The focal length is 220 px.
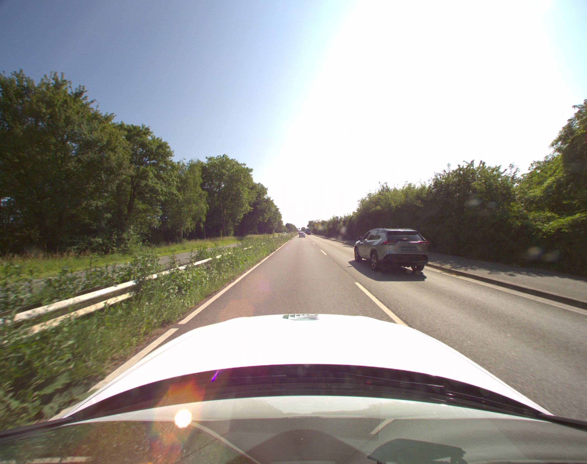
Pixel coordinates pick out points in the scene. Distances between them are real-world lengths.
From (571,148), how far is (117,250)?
28398mm

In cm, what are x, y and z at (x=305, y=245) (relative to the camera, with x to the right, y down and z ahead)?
(86, 161, 2373)

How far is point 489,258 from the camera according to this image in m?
9.71

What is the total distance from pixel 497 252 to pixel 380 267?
5755 mm

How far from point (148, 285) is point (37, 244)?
27423 mm

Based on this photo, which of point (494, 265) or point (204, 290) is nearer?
point (204, 290)

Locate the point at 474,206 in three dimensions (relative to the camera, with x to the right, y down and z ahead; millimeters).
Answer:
(8829, -1167, 10951)

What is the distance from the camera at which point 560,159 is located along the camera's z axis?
8.84 meters

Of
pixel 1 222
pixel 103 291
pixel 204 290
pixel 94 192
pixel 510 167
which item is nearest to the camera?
pixel 103 291

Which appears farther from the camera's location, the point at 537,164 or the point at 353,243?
the point at 353,243

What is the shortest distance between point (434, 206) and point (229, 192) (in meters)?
37.0

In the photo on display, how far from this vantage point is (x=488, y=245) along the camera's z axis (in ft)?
32.2

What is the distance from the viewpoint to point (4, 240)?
1887cm

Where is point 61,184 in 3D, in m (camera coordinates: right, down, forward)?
(-15.21, -2.93, 14.14)

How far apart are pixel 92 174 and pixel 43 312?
1762cm

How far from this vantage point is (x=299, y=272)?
8.09 m

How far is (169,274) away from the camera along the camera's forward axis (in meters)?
4.85

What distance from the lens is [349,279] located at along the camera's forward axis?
6.93m

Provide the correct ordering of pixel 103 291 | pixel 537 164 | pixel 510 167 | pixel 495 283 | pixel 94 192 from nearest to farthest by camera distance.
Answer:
pixel 103 291 < pixel 495 283 < pixel 510 167 < pixel 537 164 < pixel 94 192

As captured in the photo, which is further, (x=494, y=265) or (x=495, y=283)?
(x=494, y=265)

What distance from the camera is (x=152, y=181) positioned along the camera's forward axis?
19052mm

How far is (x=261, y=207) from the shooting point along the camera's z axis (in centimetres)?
5488

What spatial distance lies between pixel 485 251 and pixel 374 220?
51.2 feet
